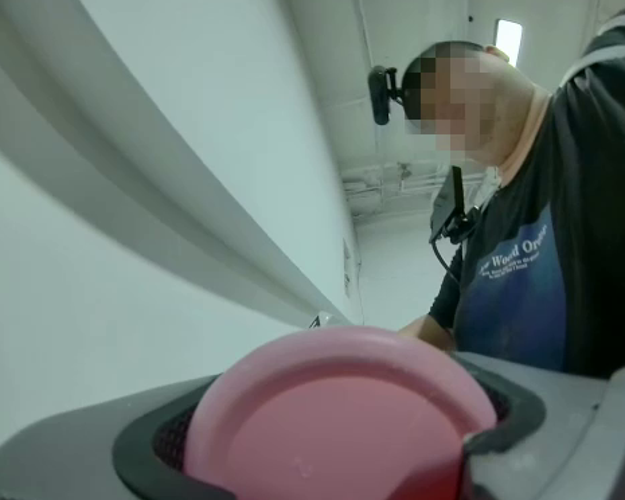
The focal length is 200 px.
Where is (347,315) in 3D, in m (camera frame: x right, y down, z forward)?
(0.293, 0.559, 1.658)

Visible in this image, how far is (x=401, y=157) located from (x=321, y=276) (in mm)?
2054

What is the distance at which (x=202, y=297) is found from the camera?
0.533m

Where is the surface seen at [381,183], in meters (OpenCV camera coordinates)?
(0.864, -0.865, 2.447)

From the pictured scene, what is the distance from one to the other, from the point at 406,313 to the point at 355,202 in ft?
5.435

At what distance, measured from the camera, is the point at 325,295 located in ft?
3.601

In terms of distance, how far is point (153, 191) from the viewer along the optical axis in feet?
1.374

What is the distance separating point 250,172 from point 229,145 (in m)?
0.096

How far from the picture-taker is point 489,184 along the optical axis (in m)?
2.020

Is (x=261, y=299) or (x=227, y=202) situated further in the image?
(x=261, y=299)

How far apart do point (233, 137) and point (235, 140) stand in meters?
0.012

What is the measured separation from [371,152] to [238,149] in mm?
2012

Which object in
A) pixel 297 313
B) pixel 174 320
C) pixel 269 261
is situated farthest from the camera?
pixel 297 313

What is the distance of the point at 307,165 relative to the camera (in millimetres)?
1056

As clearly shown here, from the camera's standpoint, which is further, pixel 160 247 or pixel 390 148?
pixel 390 148

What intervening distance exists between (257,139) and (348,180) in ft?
6.765

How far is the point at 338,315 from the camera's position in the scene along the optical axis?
1.520 m

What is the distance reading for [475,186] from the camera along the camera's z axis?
7.592 feet

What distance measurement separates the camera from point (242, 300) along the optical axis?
70.3 cm

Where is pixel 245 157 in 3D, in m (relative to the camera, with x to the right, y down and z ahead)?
(-0.178, -0.241, 0.504)

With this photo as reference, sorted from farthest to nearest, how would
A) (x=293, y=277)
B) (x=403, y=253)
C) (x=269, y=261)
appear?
(x=403, y=253), (x=293, y=277), (x=269, y=261)

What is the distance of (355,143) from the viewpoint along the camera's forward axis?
2.023 m

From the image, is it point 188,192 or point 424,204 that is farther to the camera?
point 424,204
